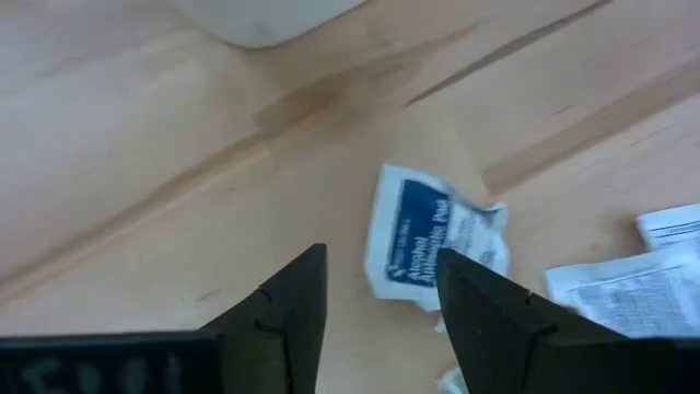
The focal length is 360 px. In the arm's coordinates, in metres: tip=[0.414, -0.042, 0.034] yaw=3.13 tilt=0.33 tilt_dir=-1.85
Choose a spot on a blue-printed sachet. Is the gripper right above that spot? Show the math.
Blue-printed sachet: at (424, 236)
Spot straight below the gripper: (377, 251)
Error right in the picture ≈ 0.016 m
Error up in the picture ≈ 0.006 m
Picture right, in the arm's axes = (cos(yaw), sin(yaw)) = (cos(3.13), sin(3.13)) = (-1.000, 0.012)
Picture up, in the arm's axes = (-sin(yaw), cos(yaw)) = (-0.012, -1.000)
Move = error right · picture right + error up · picture up = 0.016 · (-1.000, 0.012) + 0.006 · (-0.012, -1.000) = (-0.016, -0.006) m
Goal = tip + move = (0.414, -0.042) + (-0.016, -0.006) = (0.398, -0.048) m
Length of the move = √((-0.016)² + (-0.006)²) = 0.017 m
Lined up (within 0.02 m)? 0.017 < 0.02, so yes
